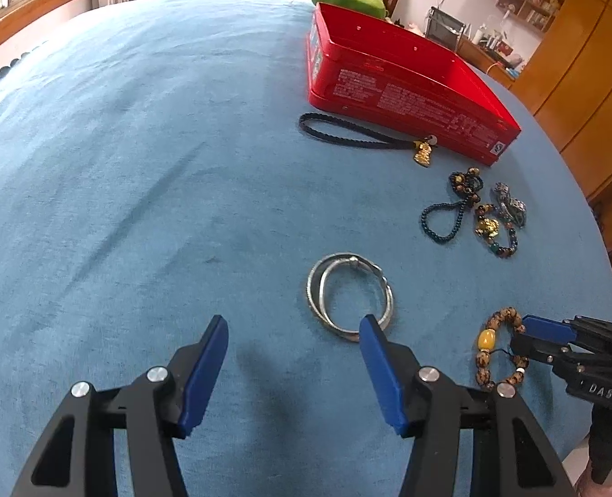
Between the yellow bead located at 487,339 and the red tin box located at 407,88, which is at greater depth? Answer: It would be the red tin box.
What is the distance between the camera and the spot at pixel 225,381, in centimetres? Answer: The camera is 11.9 cm from the spot at pixel 225,381.
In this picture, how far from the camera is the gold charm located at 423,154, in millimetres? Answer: About 238 mm from the camera.
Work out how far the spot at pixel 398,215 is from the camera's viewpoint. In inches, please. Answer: Approximately 7.8 in.
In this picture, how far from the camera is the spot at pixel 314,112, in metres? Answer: Roughly 0.234 m.
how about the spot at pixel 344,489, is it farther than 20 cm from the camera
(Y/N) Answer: N
